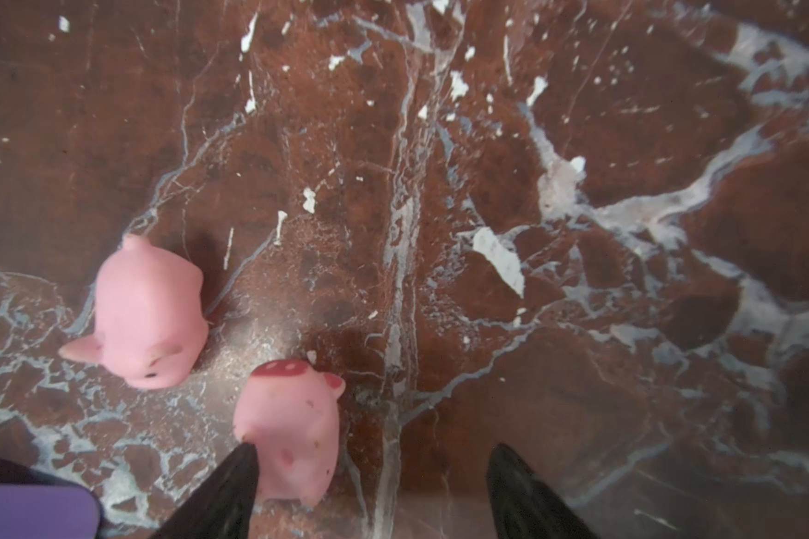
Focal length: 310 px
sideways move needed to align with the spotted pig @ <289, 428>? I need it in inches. 0.9 inches to the left.
